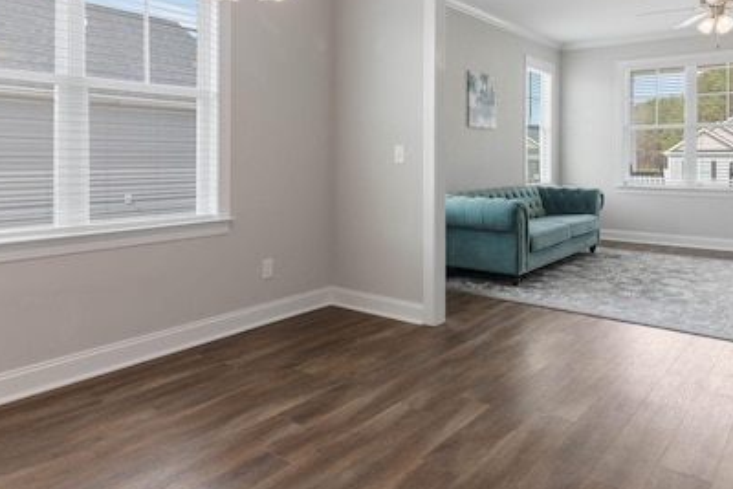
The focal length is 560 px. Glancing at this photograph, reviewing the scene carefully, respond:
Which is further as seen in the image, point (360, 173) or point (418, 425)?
point (360, 173)

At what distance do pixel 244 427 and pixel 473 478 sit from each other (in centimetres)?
101

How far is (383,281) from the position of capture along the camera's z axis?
4107 mm

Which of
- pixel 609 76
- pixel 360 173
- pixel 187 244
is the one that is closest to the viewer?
pixel 187 244

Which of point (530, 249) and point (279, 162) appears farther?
point (530, 249)

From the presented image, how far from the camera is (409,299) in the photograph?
397 cm

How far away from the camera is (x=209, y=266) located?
3.62 m

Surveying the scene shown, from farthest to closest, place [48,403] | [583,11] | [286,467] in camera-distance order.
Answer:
[583,11]
[48,403]
[286,467]

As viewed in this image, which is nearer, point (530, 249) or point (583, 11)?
point (530, 249)

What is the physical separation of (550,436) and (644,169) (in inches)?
240

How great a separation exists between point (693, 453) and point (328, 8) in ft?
12.0

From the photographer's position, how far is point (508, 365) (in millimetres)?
3073

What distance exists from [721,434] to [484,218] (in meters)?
2.83

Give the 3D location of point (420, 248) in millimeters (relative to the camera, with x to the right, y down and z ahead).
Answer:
(383, 21, 3854)

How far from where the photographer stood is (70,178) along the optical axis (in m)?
3.01

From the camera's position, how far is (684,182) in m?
6.90

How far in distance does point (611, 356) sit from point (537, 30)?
5011mm

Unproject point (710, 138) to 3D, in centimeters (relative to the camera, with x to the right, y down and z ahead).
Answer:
(434, -134, 666)

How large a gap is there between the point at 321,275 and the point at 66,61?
218 cm

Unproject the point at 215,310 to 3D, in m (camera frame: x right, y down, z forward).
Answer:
(-0.94, 0.41, 3.68)

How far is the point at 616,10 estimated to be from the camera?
18.9ft

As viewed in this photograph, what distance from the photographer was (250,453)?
2.25m

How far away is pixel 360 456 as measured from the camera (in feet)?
7.16
